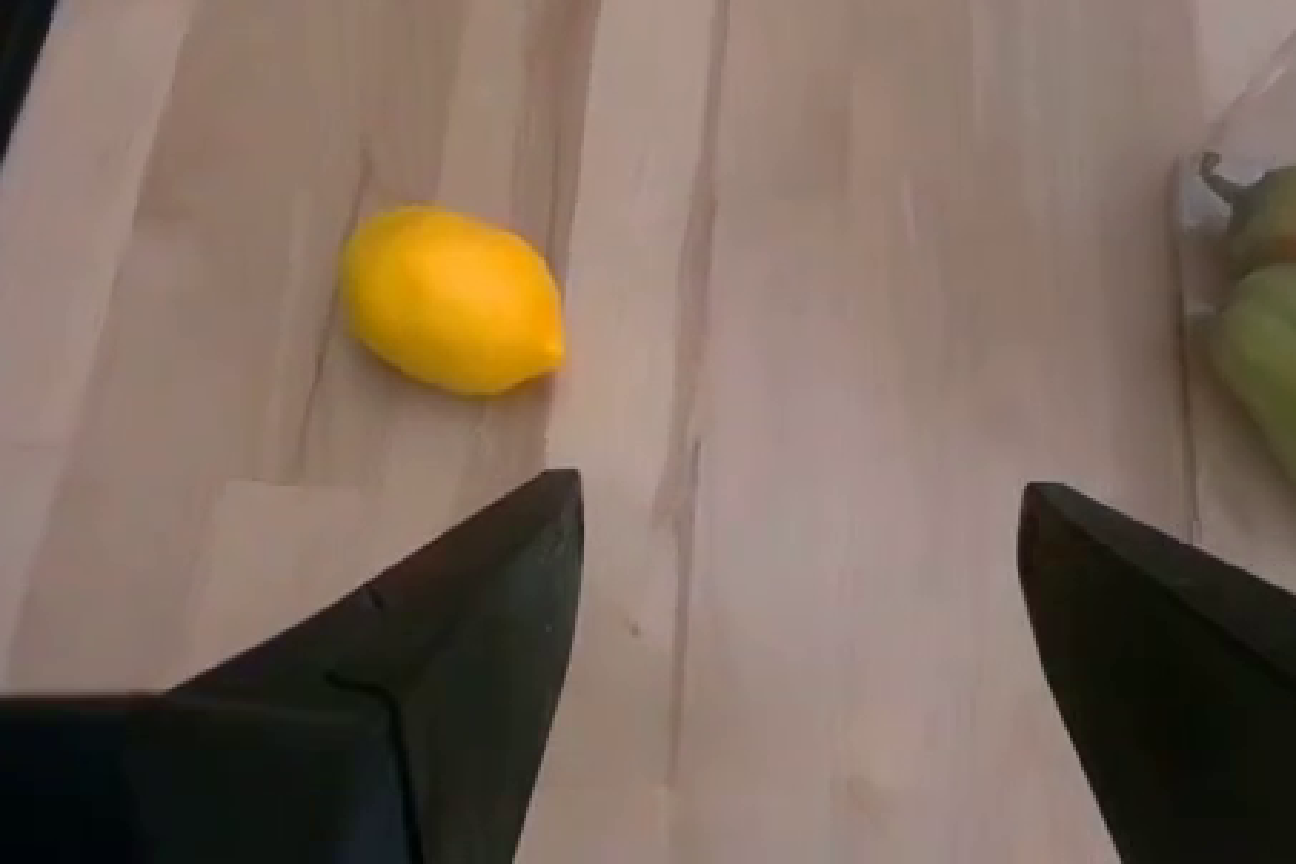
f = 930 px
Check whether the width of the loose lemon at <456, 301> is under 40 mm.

No

